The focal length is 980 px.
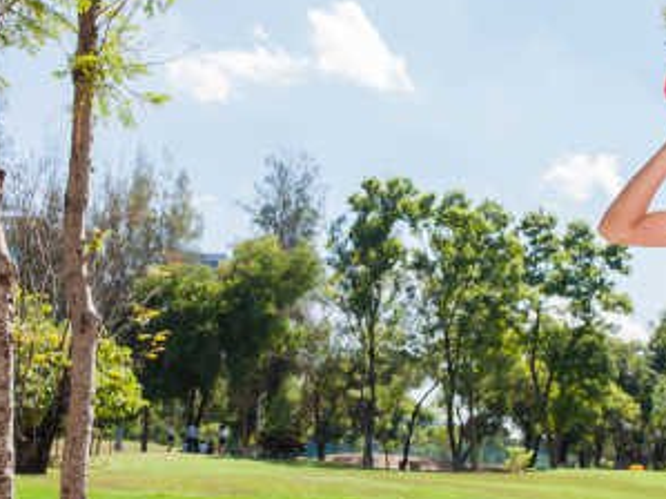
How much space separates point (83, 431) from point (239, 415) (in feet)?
136

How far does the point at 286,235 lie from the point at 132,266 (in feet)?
61.1

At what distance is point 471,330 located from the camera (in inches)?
1764

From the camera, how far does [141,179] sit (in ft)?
127

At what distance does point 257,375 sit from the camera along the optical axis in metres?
47.2

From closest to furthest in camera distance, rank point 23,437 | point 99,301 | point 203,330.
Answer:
point 23,437
point 99,301
point 203,330

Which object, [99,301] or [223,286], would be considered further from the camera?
[223,286]

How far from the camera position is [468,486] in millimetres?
27511

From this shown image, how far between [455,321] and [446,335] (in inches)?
29.6

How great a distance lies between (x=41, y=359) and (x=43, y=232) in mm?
4956

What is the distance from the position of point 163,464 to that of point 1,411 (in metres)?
22.4

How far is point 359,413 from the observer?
182 ft

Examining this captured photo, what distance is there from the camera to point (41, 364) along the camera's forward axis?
2129cm

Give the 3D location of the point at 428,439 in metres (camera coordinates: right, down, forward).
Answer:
(7.01, 13.92, 69.87)

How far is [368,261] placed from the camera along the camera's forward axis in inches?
1738

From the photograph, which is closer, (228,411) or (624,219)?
(624,219)

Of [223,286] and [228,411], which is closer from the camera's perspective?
[223,286]

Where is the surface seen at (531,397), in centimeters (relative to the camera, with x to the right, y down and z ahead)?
(1065, 797, 5134)

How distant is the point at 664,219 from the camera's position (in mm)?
2660

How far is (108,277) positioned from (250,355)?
49.5ft

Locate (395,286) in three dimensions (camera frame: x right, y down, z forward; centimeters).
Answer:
(294, 178, 4531)

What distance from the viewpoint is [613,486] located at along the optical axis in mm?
31024

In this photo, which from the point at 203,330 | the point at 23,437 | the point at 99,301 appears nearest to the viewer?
the point at 23,437
